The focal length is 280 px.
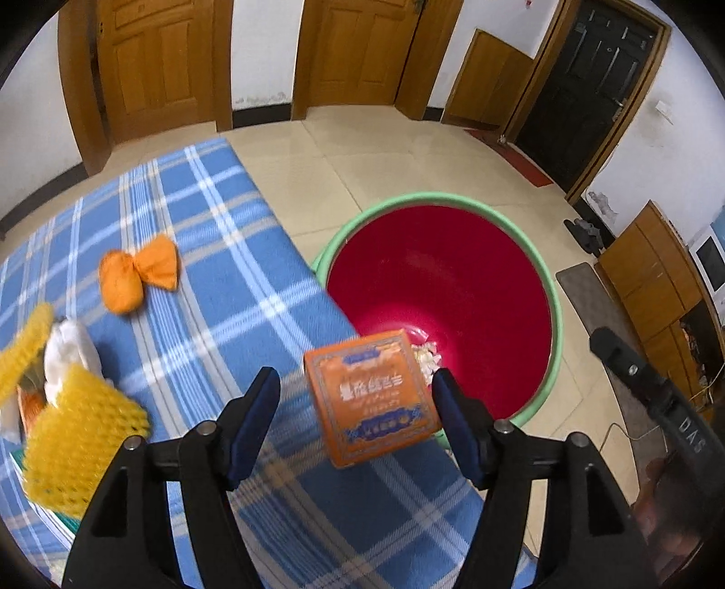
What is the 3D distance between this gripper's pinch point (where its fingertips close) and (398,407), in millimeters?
35

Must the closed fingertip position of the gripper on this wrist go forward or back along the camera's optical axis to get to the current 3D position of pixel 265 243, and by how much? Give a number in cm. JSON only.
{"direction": "forward", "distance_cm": 5.7}

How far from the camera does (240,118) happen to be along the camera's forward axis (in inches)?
49.03

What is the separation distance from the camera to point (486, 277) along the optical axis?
32.3 cm

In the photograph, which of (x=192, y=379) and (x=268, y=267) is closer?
(x=192, y=379)

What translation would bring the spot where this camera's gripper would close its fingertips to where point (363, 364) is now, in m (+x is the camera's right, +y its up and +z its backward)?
(0.002, 0.010, 0.024)

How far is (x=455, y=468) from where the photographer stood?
129 mm

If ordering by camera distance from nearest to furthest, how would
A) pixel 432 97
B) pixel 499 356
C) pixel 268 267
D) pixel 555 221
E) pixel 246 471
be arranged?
pixel 246 471
pixel 268 267
pixel 499 356
pixel 555 221
pixel 432 97

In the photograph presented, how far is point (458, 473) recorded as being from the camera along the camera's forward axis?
0.128 metres

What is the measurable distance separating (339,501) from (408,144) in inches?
68.03

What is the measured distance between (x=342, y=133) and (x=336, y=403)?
164.1cm

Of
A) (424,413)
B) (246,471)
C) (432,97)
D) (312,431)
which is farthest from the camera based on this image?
(432,97)

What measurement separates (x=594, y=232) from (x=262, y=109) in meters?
2.258

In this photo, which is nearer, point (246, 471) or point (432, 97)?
point (246, 471)

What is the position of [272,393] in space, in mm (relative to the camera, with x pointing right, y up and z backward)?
(-35, -37, -103)

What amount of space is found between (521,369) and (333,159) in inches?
49.82

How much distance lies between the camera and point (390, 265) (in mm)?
353

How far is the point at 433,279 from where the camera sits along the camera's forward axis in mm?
382

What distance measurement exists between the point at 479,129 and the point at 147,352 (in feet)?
8.835

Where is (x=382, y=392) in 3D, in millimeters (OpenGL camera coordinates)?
(9, -35, -101)

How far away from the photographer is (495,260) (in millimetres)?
300

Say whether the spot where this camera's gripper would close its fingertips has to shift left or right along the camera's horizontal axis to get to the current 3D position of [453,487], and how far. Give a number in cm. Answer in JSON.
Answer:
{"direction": "right", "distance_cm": 5.2}

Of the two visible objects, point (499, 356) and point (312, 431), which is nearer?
point (312, 431)

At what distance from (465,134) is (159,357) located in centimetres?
234.6

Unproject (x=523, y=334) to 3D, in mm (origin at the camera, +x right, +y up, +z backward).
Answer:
(185, -39, -274)

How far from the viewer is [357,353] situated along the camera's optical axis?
0.108 meters

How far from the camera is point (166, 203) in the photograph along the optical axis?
195mm
